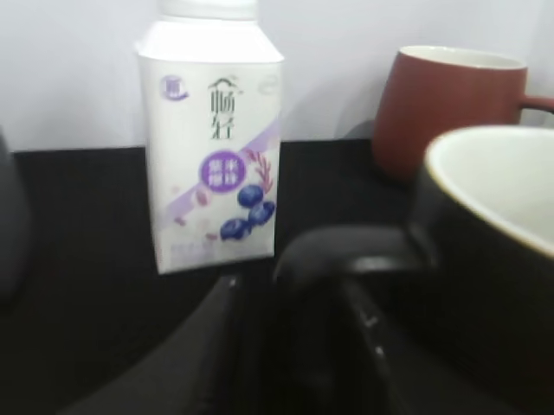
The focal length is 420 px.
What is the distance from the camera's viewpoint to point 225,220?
0.185 metres

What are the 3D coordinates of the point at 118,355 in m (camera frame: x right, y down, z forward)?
(-0.054, 0.055, 0.146)

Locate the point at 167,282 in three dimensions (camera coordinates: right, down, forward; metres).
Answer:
(-0.046, 0.038, 0.181)

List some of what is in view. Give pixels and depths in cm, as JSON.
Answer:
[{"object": "white blueberry-printed carton", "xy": [212, 139], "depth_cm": 16.8}, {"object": "brick-red mug", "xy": [450, 104], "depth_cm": 25.2}]

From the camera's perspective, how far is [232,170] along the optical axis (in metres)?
0.176

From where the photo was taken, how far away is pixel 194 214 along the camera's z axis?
0.588 feet

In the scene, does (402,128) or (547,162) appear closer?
(547,162)

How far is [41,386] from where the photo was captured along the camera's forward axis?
133 millimetres

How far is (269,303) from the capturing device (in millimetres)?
174

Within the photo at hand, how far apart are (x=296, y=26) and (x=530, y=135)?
216mm

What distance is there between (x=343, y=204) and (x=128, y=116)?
160mm

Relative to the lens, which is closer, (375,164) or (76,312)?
(76,312)

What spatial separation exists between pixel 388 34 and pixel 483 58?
0.072 metres

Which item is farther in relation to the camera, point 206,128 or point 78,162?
point 78,162

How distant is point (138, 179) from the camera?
0.868 ft

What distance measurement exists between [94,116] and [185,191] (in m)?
0.154

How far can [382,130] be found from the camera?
288mm

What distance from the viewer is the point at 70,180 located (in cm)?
25.7
